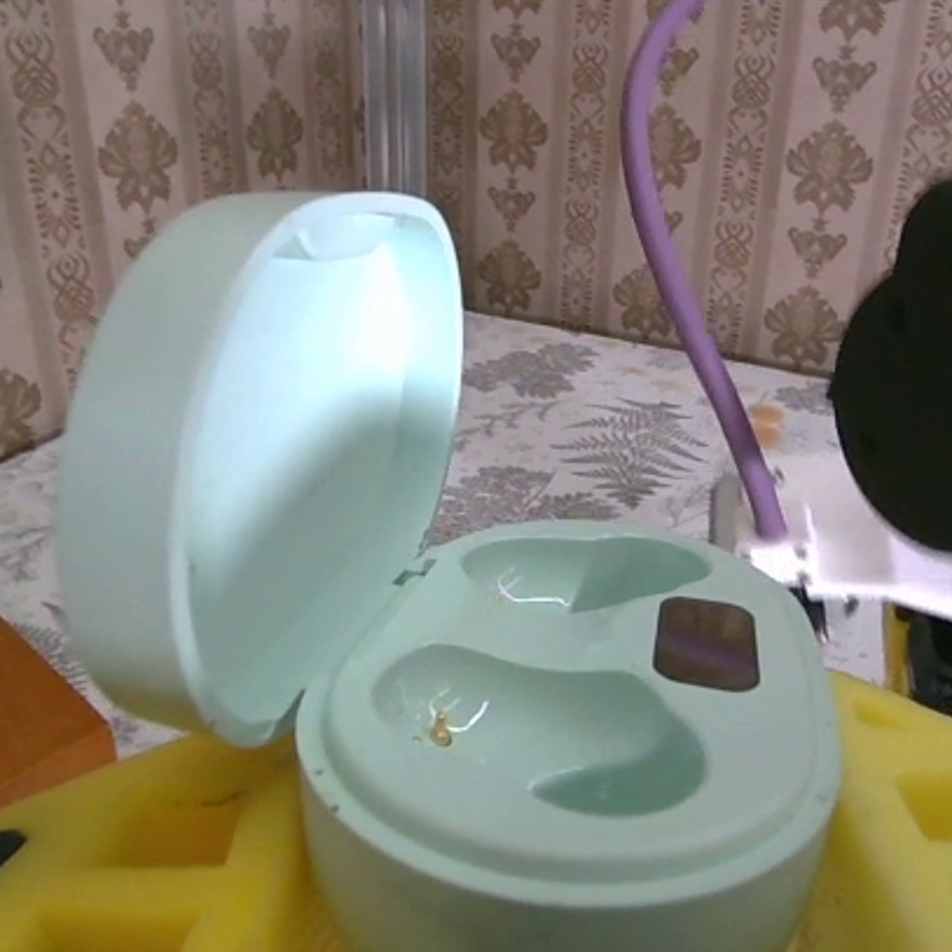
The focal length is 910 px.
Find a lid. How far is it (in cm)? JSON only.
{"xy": [251, 461], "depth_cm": 7.4}
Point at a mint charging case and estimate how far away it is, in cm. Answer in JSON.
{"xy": [567, 730], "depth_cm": 6.9}
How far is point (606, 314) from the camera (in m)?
0.856
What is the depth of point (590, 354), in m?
0.758
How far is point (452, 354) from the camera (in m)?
0.102
